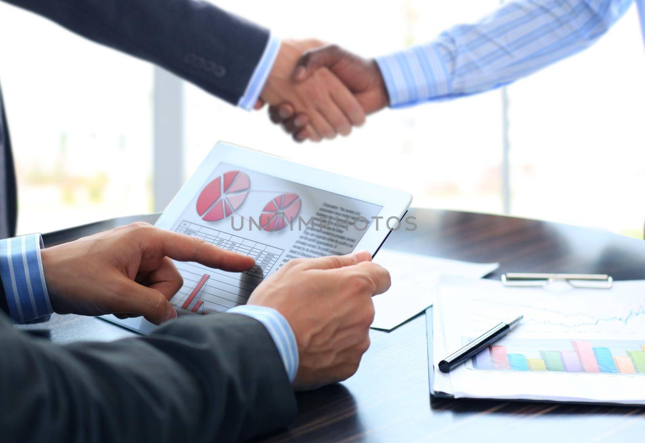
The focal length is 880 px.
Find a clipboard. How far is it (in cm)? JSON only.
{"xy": [429, 357], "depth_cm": 73.2}
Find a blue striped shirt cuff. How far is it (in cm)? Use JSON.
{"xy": [275, 333], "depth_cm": 63.7}
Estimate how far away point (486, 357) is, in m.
0.712
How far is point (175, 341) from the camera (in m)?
0.613
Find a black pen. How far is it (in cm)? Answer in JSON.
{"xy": [478, 345], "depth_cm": 71.5}
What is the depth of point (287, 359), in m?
0.637
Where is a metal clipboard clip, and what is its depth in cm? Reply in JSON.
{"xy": [557, 278], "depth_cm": 87.5}
